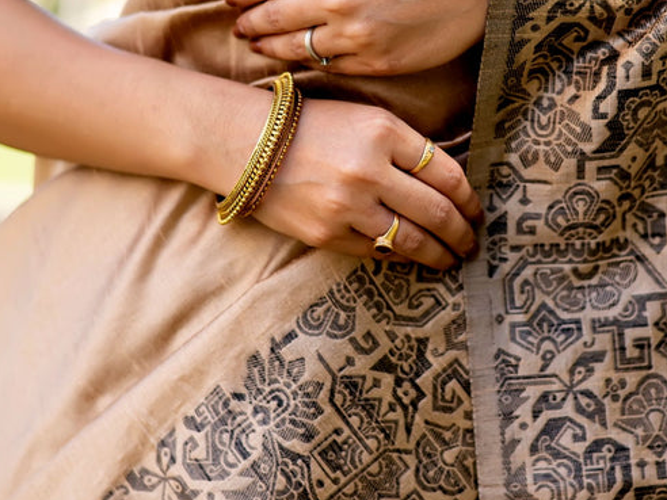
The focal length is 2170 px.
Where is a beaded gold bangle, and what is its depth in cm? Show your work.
Pixel: (265, 153)
Opposite edges: (229, 222), (293, 79)
Size in the image = sqrt((293 - 229)^2 + (222 - 79)^2) = 157 px
True size: about 6.3 cm
Distance = focal length * true size / size in the image = 2170 * 6.3 / 157 = 87.1 cm
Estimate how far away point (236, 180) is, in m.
0.878
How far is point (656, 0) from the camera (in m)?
0.877
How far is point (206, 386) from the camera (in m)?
0.878
